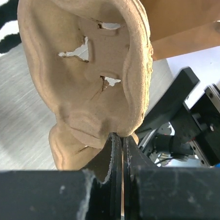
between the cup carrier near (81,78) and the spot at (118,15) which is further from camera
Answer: the cup carrier near (81,78)
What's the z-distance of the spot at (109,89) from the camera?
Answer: 16.4 cm
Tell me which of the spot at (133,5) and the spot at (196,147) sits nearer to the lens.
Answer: the spot at (133,5)
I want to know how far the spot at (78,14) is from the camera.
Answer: 12.4 cm
